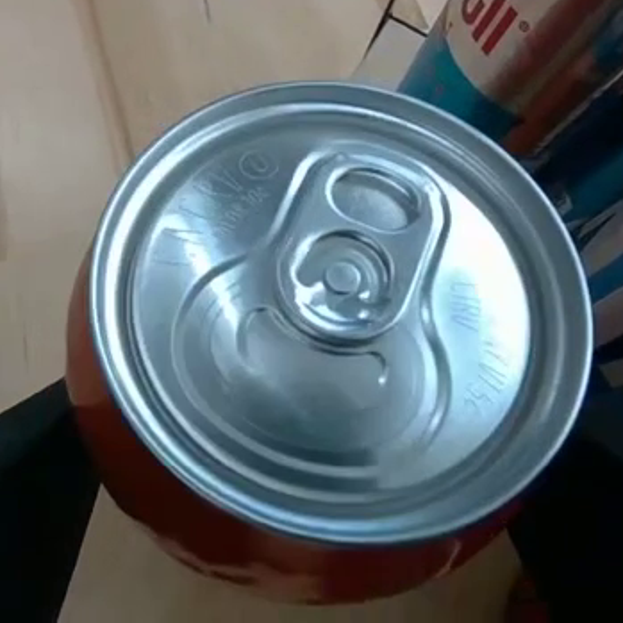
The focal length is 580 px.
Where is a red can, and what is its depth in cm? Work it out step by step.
Location: (331, 329)
Edges: (85, 261), (571, 423)
Size in the image = sqrt((571 - 85)**2 + (423 - 261)**2) = 512 px
Actual size ~ 6.2 cm
Depth = focal length * actual size / size in the image = 580 * 6.2 / 512 = 7.0 cm
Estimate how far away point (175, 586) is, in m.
0.16
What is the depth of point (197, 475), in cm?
6.5
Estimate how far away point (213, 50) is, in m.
0.28
